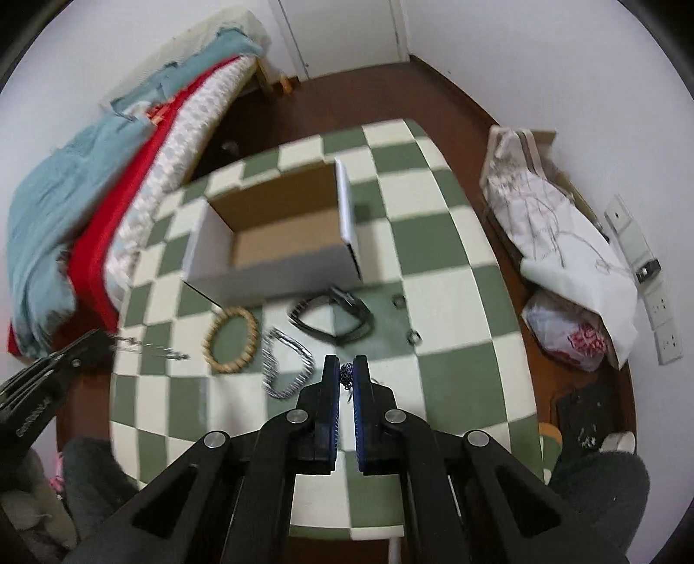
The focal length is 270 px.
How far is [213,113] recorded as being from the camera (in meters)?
0.782

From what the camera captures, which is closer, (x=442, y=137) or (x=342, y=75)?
(x=442, y=137)

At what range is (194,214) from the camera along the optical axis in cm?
40.9

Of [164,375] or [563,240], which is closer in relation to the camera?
[164,375]

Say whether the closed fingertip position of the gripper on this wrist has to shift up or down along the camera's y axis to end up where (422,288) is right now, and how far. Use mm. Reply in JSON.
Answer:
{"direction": "up", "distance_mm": 43}

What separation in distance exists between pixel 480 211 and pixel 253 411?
908 mm

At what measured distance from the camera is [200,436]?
242 mm

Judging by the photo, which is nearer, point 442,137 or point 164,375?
point 164,375

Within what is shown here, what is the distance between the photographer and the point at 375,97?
1316 millimetres

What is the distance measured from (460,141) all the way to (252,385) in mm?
1267

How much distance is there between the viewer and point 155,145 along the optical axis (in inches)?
23.45

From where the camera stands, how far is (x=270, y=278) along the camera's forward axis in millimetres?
257

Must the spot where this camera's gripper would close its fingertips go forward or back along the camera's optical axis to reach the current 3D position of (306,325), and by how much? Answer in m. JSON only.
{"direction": "forward", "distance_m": 0.134}

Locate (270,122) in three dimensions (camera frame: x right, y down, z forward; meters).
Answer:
(-0.489, -1.122, 1.427)

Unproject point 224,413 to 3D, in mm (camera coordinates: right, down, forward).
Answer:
(-131, 129, 249)

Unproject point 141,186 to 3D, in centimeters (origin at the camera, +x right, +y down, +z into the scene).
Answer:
(-54.7, -29.1, 51.6)

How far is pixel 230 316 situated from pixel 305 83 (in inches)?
88.55

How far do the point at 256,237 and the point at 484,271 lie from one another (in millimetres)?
284

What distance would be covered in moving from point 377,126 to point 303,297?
0.339 meters

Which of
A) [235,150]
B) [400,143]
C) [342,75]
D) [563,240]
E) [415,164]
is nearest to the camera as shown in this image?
[415,164]

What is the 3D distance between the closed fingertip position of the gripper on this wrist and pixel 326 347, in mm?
133

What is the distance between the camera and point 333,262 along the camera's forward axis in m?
0.242

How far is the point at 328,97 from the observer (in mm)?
1438

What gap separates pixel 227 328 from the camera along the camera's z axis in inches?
11.54

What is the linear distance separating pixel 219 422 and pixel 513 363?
30.9 cm

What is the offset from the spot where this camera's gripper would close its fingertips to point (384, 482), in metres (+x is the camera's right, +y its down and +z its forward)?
(0.034, 0.130, 0.064)

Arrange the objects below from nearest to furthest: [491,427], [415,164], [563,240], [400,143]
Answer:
1. [491,427]
2. [415,164]
3. [400,143]
4. [563,240]
